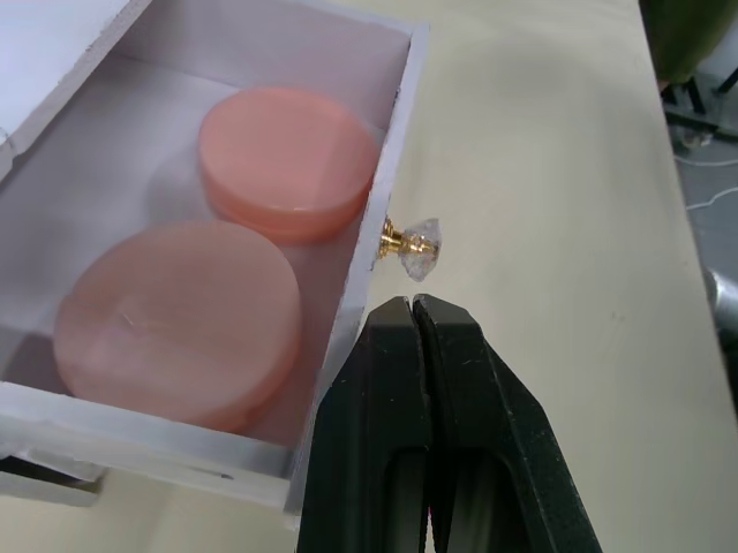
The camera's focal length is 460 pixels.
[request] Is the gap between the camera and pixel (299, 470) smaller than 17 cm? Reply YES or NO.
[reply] YES
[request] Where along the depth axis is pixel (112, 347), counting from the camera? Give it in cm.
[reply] 9.8 cm
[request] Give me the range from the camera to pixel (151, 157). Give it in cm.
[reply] 14.8 cm
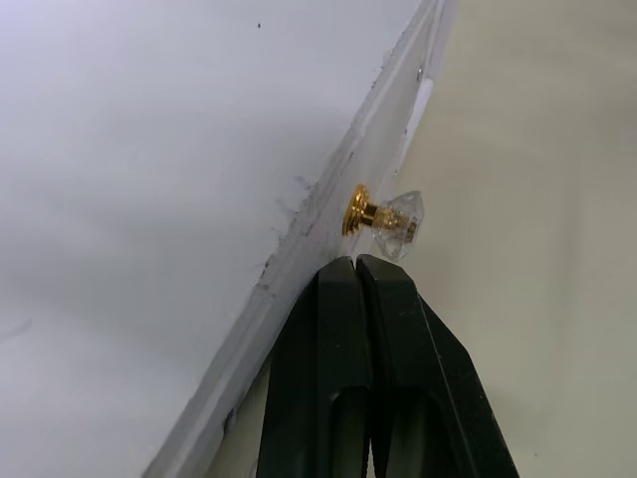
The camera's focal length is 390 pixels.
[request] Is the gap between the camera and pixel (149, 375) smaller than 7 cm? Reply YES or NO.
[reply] YES
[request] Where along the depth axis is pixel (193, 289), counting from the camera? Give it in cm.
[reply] 6.3 cm
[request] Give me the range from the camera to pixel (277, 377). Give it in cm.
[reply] 6.3 cm
